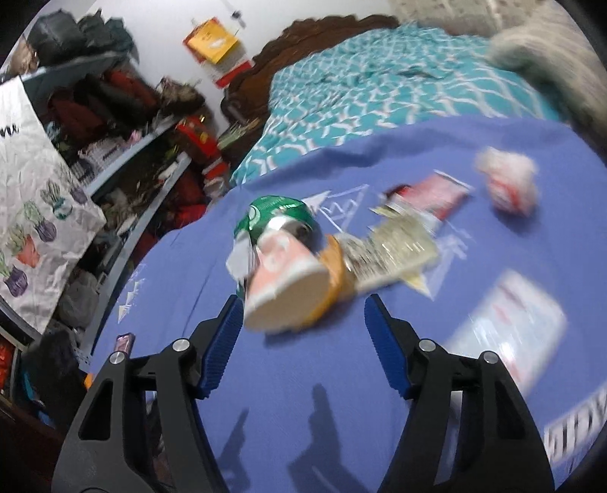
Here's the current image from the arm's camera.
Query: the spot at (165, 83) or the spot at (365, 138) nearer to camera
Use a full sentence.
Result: Between the spot at (165, 83) and the spot at (365, 138), the one closer to the camera is the spot at (365, 138).
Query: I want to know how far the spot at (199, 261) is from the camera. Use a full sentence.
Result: Measured from the camera, the spot at (199, 261) is 39.5 centimeters away.
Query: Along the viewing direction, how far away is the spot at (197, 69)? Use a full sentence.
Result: The spot at (197, 69) appears at a camera distance of 148.5 centimeters.
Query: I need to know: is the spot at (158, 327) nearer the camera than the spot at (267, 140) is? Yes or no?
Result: yes
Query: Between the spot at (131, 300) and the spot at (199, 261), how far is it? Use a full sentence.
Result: Between the spot at (199, 261) and the spot at (131, 300), the distance is 26.4 centimeters.
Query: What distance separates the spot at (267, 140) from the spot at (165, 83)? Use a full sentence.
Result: From the spot at (267, 140) to the spot at (165, 83) it is 168.7 centimeters.
